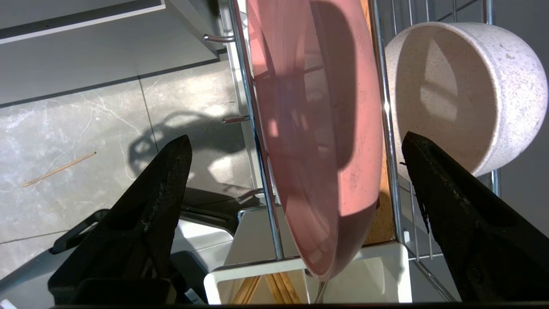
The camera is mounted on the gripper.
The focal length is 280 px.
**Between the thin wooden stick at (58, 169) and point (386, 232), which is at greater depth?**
the thin wooden stick at (58, 169)

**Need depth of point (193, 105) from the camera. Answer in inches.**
The camera is 31.2in from point (193, 105).

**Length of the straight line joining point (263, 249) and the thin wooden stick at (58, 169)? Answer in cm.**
approx 84.1cm

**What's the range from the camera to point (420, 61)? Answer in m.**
It's roughly 0.205m from the lens.

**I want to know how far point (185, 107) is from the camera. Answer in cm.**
Estimated at 79.3cm.

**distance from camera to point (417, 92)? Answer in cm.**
About 21.9cm.

